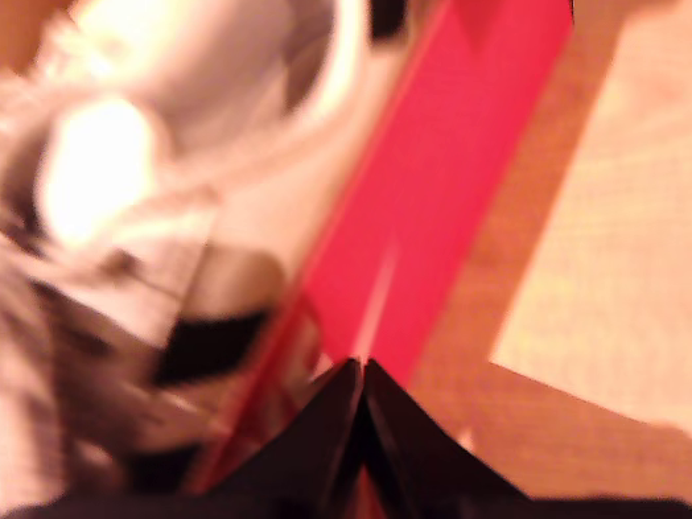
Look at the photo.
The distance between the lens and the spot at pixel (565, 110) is 205 mm.
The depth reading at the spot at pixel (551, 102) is 209 mm.
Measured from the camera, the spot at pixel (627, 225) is 180 mm away.
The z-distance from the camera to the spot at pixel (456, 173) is 169 mm.
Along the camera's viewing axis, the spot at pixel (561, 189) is 193 mm out.
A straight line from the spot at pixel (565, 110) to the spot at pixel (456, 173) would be 63 mm long.
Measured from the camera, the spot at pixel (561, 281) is 180 mm away.
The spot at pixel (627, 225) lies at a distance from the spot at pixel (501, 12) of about 73 mm.
